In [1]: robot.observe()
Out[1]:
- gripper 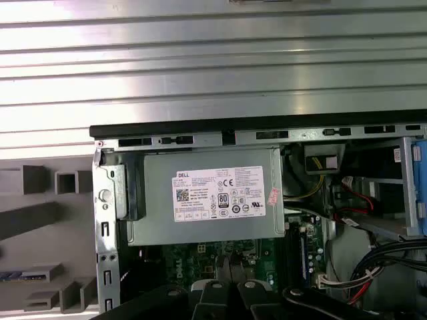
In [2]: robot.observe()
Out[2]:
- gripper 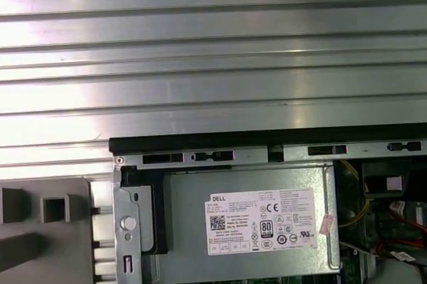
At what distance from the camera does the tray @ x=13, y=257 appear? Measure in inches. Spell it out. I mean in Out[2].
Thirteen inches.
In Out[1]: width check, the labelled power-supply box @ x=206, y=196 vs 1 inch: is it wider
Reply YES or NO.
YES.
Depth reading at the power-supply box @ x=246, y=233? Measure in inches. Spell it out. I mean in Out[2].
Nine inches.
